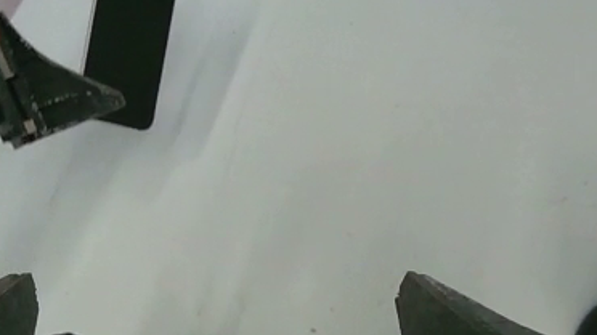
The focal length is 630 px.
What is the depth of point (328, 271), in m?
0.520
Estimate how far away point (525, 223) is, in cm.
47.0
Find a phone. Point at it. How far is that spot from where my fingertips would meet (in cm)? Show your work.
Where the fingertips would meet: at (215, 286), depth: about 14.9 cm
Phone: at (134, 12), depth: about 54.0 cm
Forward = object depth - fingertip depth = 54.0 - 14.9 = 39.1 cm
Right of the fingertips: about -7.3 cm
Down from the fingertips: about -19.3 cm
Total distance = sqrt(forward^2 + right^2 + down^2) = sqrt(39.1^2 + (-7.3)^2 + (-19.3)^2) = 44.2 cm
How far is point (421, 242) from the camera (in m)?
0.498
